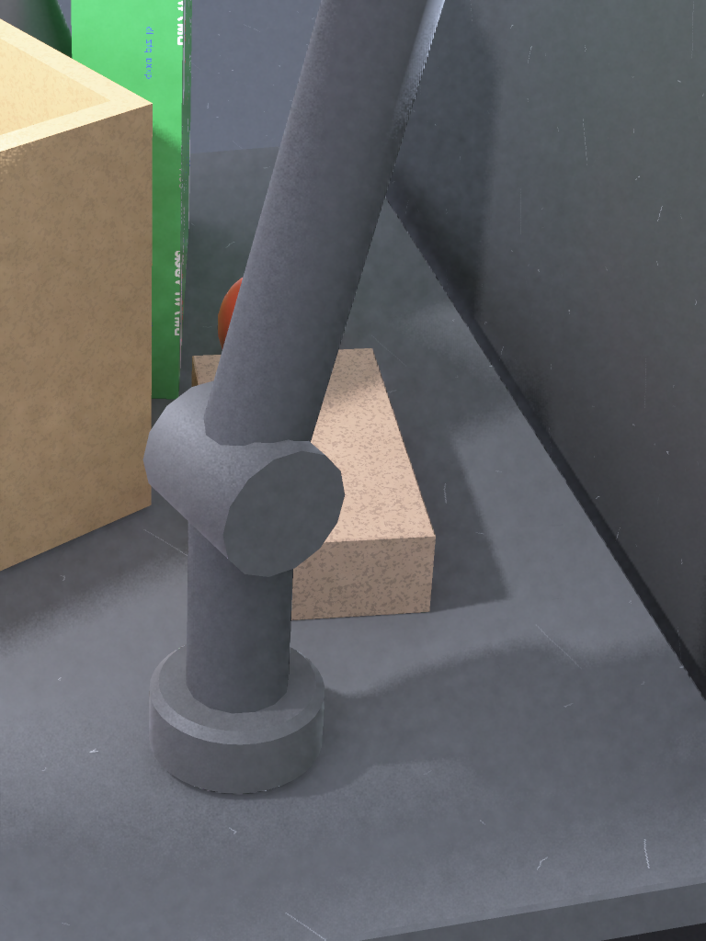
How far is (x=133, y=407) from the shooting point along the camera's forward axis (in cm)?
118.4

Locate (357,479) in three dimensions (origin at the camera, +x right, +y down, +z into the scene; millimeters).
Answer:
(2, 4, 1174)

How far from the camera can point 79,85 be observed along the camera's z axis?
1119 millimetres

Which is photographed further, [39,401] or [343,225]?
[39,401]

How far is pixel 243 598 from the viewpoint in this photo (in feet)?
3.30

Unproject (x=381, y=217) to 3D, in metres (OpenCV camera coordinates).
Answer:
(0.017, -0.156, 1.503)

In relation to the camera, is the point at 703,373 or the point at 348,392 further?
the point at 348,392

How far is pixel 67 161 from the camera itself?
1.08 metres

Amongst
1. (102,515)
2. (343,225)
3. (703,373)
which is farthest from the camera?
(102,515)

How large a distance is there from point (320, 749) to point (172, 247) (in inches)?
12.48

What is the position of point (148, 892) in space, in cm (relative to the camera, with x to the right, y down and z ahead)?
(-8.3, 17.2, 99.4)

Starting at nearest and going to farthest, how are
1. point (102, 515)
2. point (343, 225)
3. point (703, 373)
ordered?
point (343, 225), point (703, 373), point (102, 515)

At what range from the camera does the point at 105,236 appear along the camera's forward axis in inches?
44.09

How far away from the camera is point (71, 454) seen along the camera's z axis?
1.17m

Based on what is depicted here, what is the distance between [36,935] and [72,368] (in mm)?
291

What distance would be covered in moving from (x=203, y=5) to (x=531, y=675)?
8.266 feet

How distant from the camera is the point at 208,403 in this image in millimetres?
983

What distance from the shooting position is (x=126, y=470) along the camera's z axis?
1200 millimetres

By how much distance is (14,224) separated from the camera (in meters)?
1.08

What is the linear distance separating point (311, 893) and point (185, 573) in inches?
9.02

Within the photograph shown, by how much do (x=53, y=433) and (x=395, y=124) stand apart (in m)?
0.30

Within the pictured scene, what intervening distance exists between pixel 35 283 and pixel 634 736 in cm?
33.9

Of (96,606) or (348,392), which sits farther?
(348,392)
